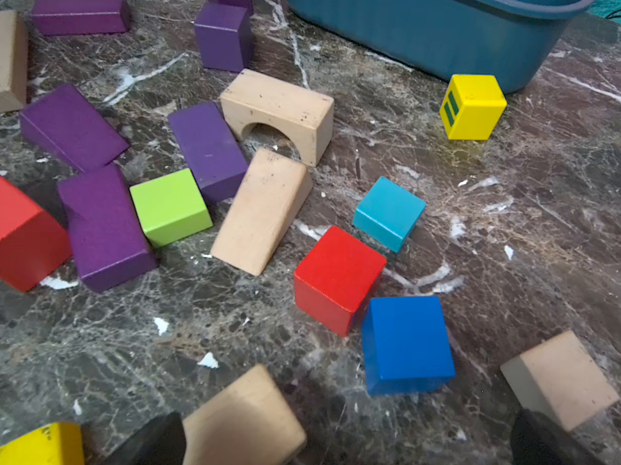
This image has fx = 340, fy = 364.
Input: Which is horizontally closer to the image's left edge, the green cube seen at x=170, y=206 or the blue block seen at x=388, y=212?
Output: the green cube
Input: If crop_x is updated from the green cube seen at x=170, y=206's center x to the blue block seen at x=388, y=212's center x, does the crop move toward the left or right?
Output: right
